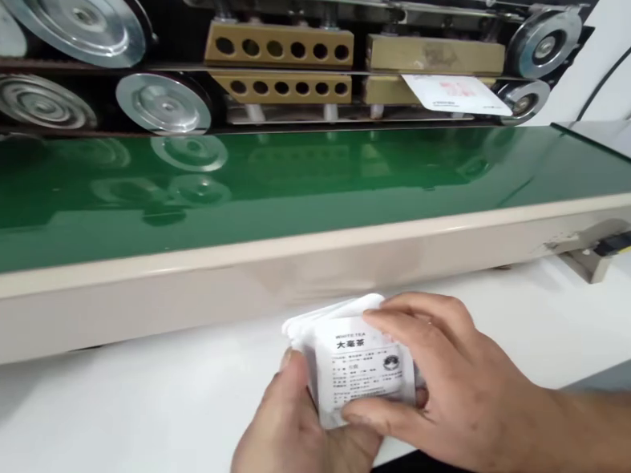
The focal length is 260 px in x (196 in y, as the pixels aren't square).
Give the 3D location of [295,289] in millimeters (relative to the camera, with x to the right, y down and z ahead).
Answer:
(-14, 53, 196)

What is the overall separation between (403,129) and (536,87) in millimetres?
128

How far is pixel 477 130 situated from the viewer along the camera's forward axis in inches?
9.58

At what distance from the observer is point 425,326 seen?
0.408ft

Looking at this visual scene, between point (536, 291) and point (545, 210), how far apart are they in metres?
0.175

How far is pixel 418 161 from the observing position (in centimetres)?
25.6

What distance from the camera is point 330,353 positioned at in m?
0.155

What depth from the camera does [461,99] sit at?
16.0cm

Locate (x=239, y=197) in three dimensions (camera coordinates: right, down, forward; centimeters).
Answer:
(-7.1, -4.9, 27.7)

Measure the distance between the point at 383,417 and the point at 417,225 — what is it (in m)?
0.147

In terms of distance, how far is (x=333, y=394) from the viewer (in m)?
0.152

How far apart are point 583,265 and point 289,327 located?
0.312m

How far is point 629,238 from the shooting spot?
16.5cm

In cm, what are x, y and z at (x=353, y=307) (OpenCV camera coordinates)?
(2.6, 6.3, 16.8)

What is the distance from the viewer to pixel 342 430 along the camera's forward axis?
151 mm

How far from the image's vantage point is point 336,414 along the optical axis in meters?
0.151

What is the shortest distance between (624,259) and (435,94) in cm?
38.0
